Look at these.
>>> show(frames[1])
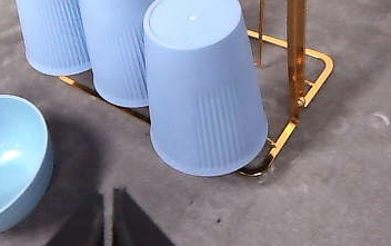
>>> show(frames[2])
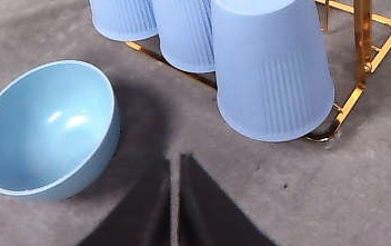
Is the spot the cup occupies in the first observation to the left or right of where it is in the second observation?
Left
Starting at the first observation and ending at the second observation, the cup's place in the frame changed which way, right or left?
Right
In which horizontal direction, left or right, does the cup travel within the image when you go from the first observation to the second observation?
Right
